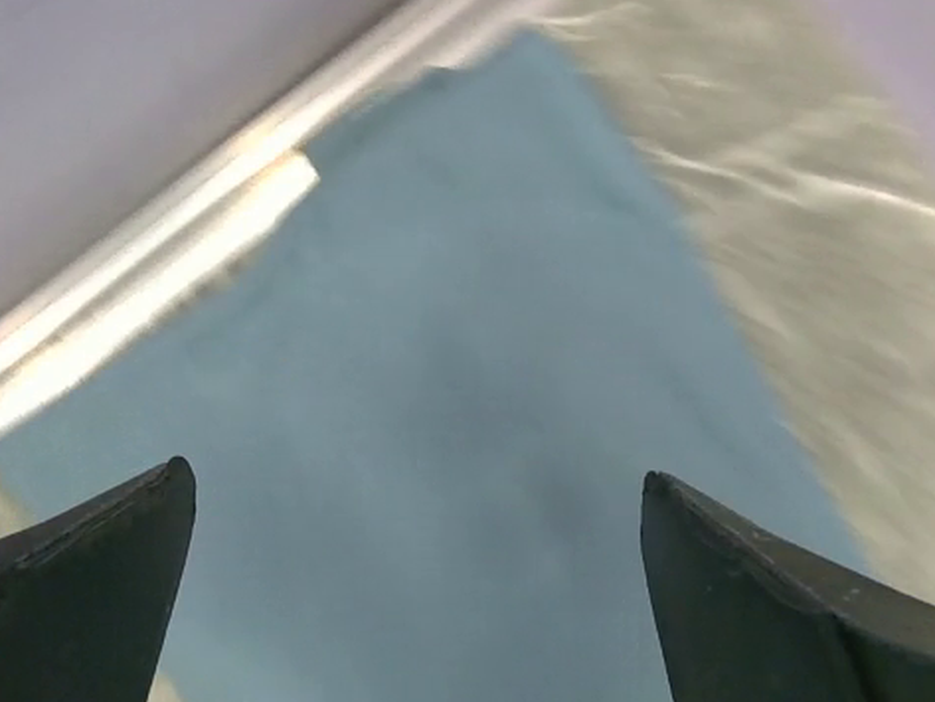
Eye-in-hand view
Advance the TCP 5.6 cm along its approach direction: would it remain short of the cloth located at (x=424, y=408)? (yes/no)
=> yes
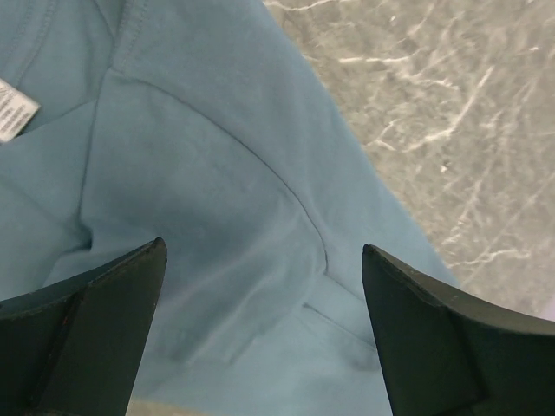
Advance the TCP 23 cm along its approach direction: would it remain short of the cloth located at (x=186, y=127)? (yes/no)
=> no
